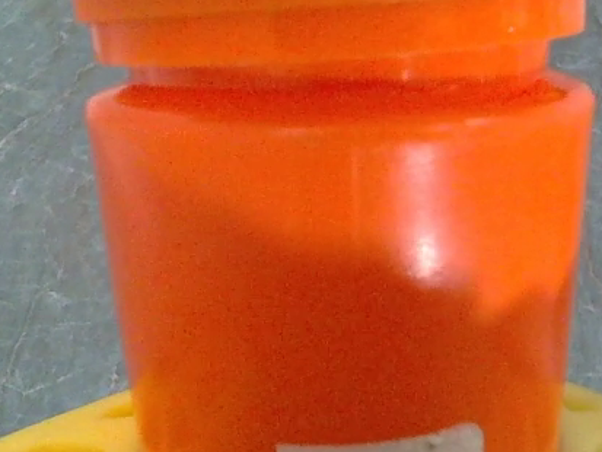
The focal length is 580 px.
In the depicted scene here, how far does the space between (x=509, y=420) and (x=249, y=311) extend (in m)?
0.03

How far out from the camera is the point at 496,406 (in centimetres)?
5.4

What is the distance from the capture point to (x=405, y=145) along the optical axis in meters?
0.04

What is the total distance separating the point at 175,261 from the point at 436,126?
1.00 inches

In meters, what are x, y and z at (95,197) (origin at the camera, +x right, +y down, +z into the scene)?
(-0.126, -0.018, 0.364)

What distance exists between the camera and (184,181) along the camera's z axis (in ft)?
0.16

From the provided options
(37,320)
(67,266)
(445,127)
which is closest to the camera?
(445,127)

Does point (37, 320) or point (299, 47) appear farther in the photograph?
point (37, 320)

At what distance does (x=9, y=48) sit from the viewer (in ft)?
1.49

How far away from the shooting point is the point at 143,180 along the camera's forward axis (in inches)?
2.03

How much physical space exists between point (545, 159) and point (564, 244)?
0.40 inches

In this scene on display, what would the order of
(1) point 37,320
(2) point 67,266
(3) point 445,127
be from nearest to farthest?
(3) point 445,127 < (1) point 37,320 < (2) point 67,266

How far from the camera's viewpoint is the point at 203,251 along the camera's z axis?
50 millimetres

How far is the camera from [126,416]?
7.9cm

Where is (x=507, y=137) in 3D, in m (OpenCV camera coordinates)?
(0.017, -0.007, 0.046)

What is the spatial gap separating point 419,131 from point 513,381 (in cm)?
2.7

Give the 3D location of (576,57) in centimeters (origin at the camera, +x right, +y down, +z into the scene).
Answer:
(23.2, -14.2, 45.6)

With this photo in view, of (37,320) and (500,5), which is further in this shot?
(37,320)

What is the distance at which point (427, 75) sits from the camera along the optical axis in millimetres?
47

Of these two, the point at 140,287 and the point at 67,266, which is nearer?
the point at 140,287

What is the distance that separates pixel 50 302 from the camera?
12.59 inches

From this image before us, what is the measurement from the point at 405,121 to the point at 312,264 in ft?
0.04
